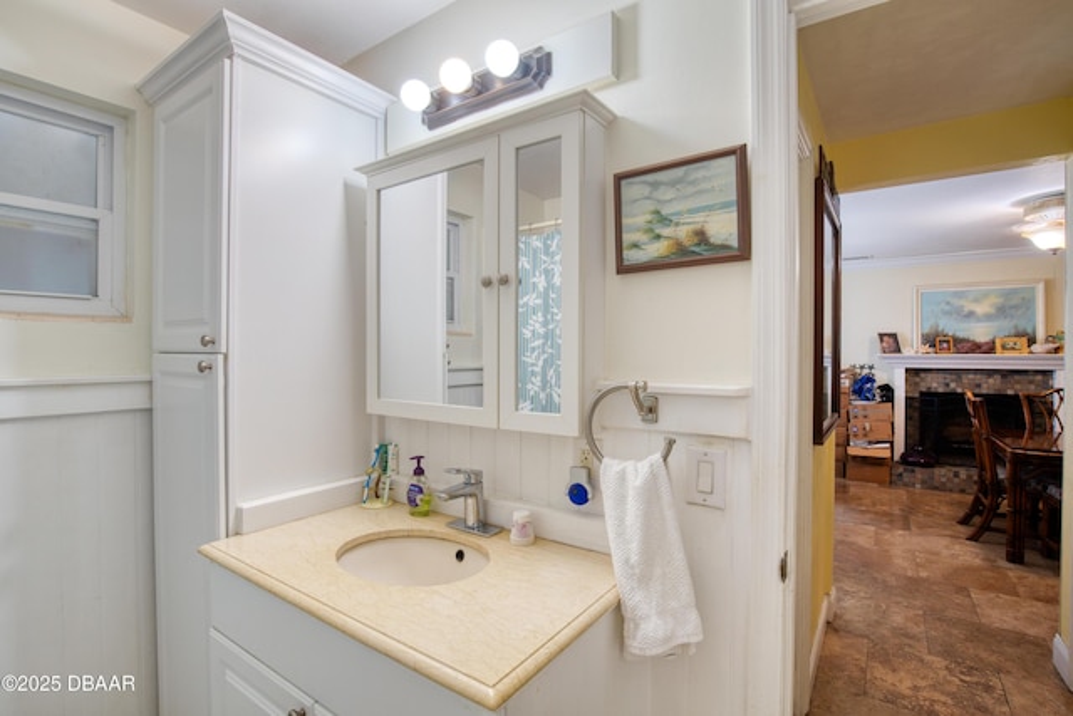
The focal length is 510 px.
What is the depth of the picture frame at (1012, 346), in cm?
512.5
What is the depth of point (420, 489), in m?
1.537
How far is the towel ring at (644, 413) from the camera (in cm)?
116.7
